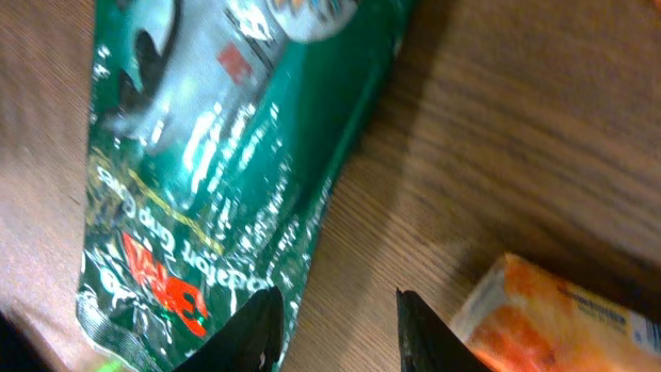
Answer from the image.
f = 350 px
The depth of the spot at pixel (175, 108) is 0.124 m.
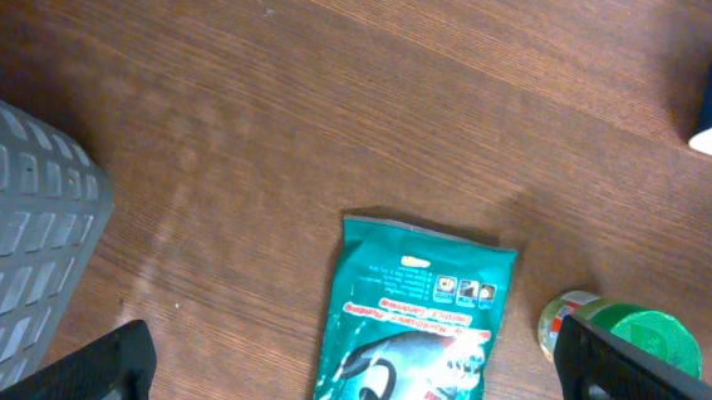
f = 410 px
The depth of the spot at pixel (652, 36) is 0.363 m.
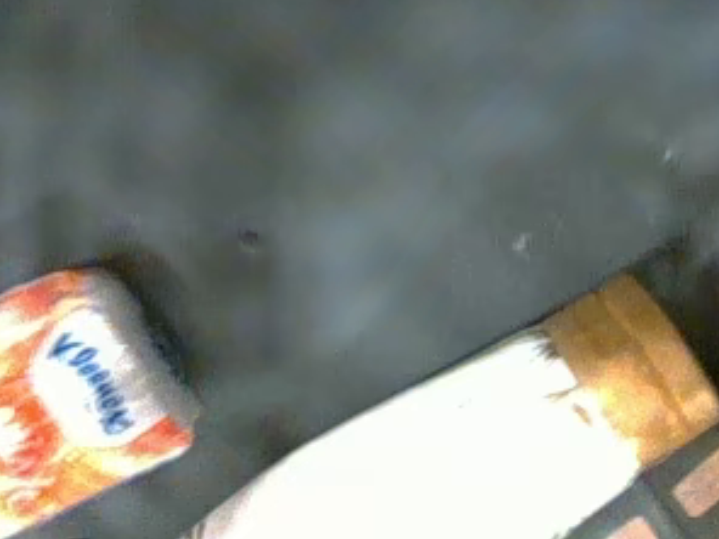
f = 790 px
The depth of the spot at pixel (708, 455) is 0.195 m.
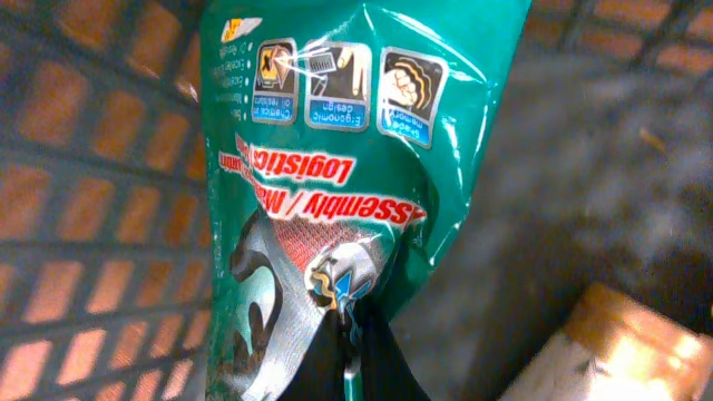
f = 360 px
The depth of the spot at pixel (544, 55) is 0.199 m.
